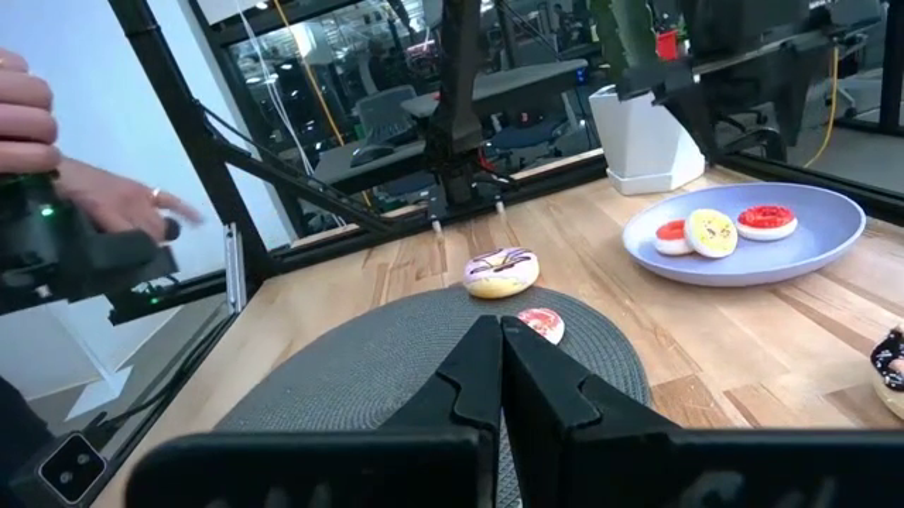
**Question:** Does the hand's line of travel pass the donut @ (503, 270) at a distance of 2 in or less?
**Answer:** nope

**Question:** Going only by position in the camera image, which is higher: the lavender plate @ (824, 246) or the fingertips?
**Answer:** the lavender plate @ (824, 246)

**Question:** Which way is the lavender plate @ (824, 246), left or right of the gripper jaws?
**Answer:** right

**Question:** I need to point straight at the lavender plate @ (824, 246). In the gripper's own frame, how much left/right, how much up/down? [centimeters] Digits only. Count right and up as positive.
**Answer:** (29.7, -7.2)

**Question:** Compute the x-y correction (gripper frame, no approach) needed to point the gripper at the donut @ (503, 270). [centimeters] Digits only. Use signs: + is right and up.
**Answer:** (3.3, -12.4)

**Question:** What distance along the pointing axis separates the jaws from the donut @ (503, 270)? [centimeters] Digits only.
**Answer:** 34.2

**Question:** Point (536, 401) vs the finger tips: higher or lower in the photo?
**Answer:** lower

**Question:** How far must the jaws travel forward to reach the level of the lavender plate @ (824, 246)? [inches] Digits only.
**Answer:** 10.6

